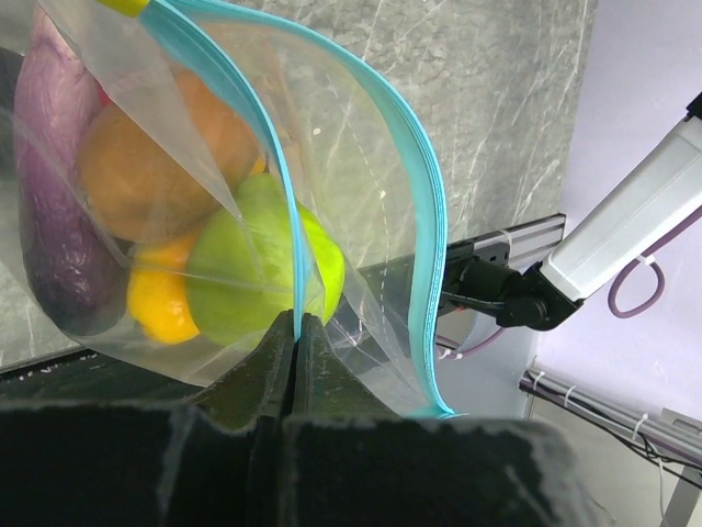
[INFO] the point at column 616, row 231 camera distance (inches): 17.3
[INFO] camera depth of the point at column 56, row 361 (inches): 11.5
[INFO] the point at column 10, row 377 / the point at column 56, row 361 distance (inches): 1.0
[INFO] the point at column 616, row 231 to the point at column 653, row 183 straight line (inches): 2.1
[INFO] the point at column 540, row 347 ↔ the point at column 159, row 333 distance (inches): 30.9
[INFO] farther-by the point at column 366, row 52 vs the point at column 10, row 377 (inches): 5.2
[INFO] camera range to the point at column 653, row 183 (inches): 15.8
